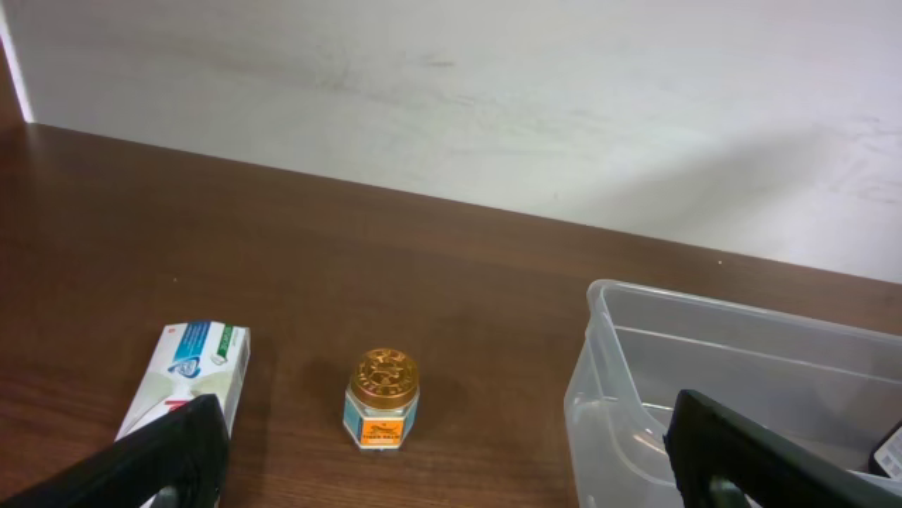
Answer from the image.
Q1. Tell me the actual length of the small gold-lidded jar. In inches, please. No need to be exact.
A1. About 2 inches.

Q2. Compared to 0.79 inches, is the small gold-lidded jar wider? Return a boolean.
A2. True

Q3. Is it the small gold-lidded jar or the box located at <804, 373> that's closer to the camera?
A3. The small gold-lidded jar.

